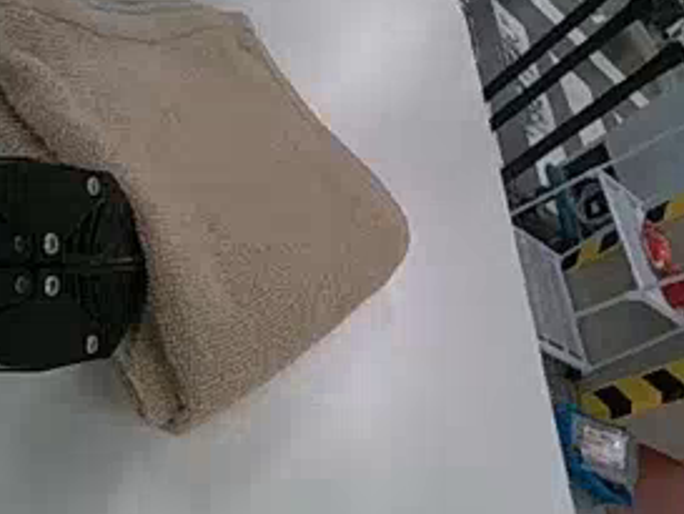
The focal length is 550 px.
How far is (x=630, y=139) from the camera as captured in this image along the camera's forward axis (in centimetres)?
235.0

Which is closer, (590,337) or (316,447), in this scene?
(316,447)

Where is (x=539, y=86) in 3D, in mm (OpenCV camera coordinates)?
(809, -698, 2244)

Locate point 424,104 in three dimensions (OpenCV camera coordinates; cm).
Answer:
(7.6, -14.2, 50.8)

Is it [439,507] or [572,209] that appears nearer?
[439,507]

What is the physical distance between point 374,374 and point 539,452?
0.462 feet

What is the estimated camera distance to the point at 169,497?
0.644 ft

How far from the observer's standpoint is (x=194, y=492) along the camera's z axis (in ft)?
0.67

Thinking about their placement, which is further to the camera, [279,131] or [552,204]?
[552,204]

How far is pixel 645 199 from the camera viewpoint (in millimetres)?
2173

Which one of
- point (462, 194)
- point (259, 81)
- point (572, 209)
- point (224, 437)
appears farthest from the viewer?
point (572, 209)

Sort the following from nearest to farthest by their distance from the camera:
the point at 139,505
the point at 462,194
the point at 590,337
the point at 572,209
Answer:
the point at 139,505 < the point at 462,194 < the point at 590,337 < the point at 572,209

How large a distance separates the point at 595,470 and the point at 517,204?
118.6 cm

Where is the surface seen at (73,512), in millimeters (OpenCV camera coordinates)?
(-88, 84, 174)

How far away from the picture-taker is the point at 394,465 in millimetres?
280

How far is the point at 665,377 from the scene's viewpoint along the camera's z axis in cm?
184.8

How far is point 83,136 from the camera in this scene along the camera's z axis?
0.23 metres

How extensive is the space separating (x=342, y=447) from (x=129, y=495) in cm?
10.7

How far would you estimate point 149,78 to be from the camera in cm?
27.4

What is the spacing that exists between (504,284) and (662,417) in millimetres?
1925

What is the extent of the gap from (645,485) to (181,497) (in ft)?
8.04

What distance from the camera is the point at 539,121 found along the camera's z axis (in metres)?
3.29

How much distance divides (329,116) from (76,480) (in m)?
0.29
